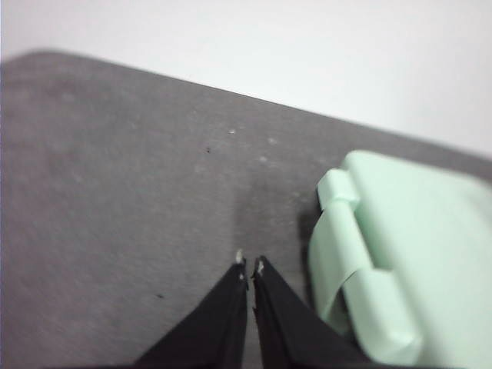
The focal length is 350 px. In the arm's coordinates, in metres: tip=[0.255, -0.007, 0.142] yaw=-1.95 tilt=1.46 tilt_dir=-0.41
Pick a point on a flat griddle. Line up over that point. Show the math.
Flat griddle: pixel (407, 246)
Going straight down, the gripper lands: below the picture
Error right in the picture ≈ 0.113 m
Error up in the picture ≈ 0.081 m
Picture right, in the arm's axes = (cos(yaw), sin(yaw)) = (cos(-1.95), sin(-1.95)) = (-0.370, -0.929)
Picture up, in the arm's axes = (-sin(yaw), cos(yaw)) = (0.929, -0.370)
Move = error right × picture right + error up × picture up = 0.113 × (-0.370, -0.929) + 0.081 × (0.929, -0.370) = (0.033, -0.135) m
Target = tip + move = (0.255, -0.007) + (0.033, -0.135) = (0.288, -0.142) m
Length of the move = √(0.033² + (-0.135)²) = 0.139 m
Lined up to begin with (within 0.02 m)? 0.139 ≥ 0.02, so no
